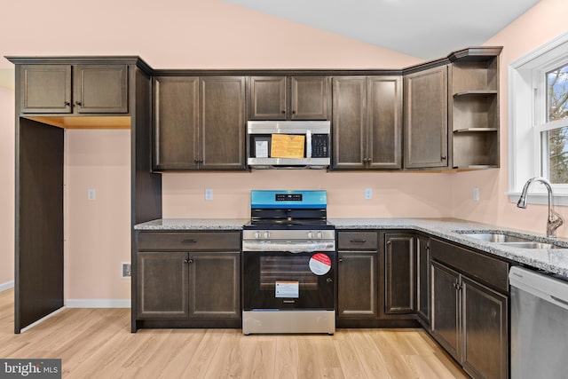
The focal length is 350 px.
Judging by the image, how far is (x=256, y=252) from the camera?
2.87 meters

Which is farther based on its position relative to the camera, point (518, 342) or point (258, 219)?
point (258, 219)

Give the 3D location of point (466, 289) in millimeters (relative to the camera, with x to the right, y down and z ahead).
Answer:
(1114, 612, 2148)

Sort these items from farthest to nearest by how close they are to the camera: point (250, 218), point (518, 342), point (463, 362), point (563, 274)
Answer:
point (250, 218)
point (463, 362)
point (518, 342)
point (563, 274)

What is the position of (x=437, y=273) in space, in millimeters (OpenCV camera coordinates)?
(1121, 617, 2576)

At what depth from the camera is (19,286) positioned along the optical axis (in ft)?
9.48

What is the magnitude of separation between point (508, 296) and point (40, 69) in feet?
11.9

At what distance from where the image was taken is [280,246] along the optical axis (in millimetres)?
2859

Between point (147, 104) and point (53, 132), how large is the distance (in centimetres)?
98

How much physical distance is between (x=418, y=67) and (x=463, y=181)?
1169mm

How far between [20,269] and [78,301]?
76 cm

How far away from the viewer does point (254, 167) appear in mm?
3279

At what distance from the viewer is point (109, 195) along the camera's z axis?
3.50 metres

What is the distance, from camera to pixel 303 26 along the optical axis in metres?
3.57

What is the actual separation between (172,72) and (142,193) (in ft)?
3.72

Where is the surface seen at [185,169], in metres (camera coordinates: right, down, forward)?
(-0.90, -0.19, 3.21)

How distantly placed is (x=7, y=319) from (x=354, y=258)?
3.14 metres

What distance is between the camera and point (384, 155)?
325 cm

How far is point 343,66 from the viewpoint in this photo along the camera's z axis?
358 cm

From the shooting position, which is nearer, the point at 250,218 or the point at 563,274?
the point at 563,274

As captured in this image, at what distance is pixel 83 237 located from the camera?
351 centimetres

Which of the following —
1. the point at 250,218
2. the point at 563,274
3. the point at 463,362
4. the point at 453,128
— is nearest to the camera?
the point at 563,274
